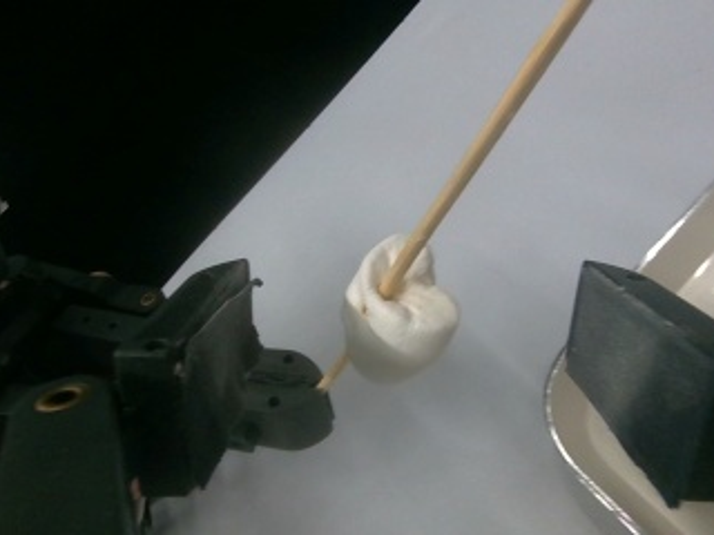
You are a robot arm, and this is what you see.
Operator: Could you check if the surface at x=81, y=54 is closer to the camera than 20 cm?
Robot: Nope.
Operator: Could you check if the surface at x=317, y=183 is closer to the camera than 20 cm?
Robot: Nope.
Operator: Could you check if the surface at x=360, y=96 is closer to the camera than 30 cm?
Robot: Nope.
Operator: Could you check if the surface at x=674, y=76 is closer to the camera than 9 cm?
Robot: Nope.
Operator: Could you check if the surface at x=632, y=30 is closer to the camera than 10 cm?
Robot: Nope.
